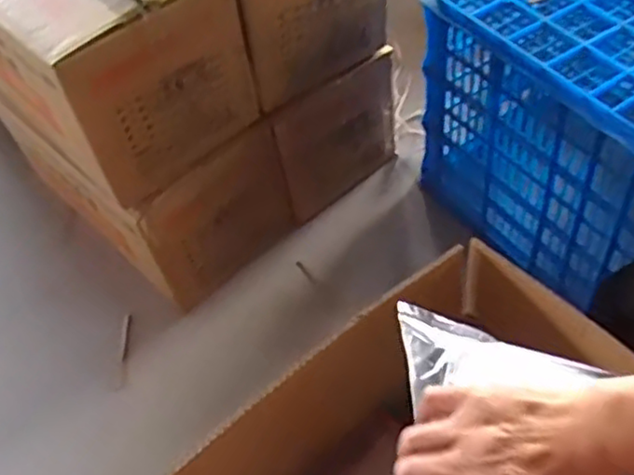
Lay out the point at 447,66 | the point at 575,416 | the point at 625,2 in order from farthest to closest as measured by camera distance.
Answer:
the point at 447,66 > the point at 625,2 > the point at 575,416

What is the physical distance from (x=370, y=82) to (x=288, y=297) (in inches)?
15.02

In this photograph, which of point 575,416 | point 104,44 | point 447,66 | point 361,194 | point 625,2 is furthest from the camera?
point 361,194

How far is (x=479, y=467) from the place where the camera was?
393 millimetres

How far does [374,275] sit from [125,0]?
1.929 ft

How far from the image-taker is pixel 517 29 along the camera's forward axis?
853 millimetres

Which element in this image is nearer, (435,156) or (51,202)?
(435,156)

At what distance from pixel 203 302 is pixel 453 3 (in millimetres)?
610

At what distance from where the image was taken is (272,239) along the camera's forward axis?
115.7 cm

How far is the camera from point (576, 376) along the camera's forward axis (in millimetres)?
496

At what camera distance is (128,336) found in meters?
1.10

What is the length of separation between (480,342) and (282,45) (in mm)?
571

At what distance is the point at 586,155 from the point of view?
0.79 metres

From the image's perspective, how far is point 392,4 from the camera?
4.797 ft

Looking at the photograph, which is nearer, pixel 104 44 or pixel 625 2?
pixel 104 44

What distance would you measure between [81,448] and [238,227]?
0.39m

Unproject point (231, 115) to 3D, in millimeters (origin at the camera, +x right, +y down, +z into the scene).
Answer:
(-121, -173, 941)

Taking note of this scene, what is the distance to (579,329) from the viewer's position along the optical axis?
618 mm

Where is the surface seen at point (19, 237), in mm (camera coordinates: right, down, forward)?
(-570, -1, 1305)

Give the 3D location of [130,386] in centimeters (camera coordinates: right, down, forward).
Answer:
(-28.1, 22.3, 103.9)

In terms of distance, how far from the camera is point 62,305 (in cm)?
118.3

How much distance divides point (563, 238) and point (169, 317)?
2.053 ft

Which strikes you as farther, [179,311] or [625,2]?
[179,311]
